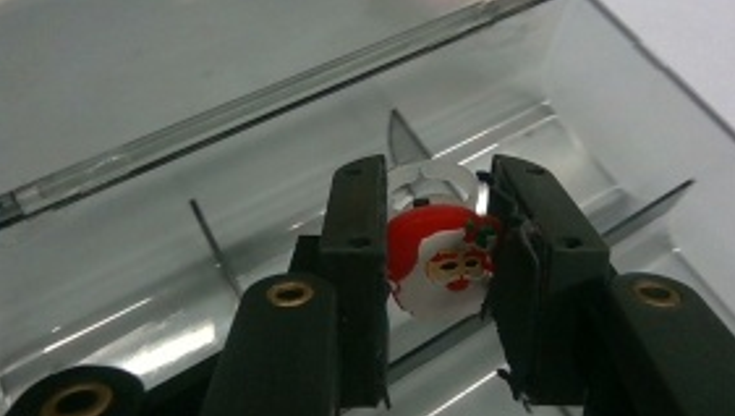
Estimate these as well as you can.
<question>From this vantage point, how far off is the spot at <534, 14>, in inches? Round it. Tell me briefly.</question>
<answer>It's 6 inches away.</answer>
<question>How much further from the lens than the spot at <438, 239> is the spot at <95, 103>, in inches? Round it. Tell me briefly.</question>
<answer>4 inches farther.</answer>
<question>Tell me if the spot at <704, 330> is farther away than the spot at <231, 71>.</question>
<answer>No.</answer>
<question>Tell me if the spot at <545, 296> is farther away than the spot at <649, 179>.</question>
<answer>No.</answer>
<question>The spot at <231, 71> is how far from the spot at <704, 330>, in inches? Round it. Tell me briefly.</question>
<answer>Just about 6 inches.</answer>
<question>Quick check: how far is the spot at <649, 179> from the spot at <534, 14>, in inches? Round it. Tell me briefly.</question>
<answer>roughly 3 inches</answer>
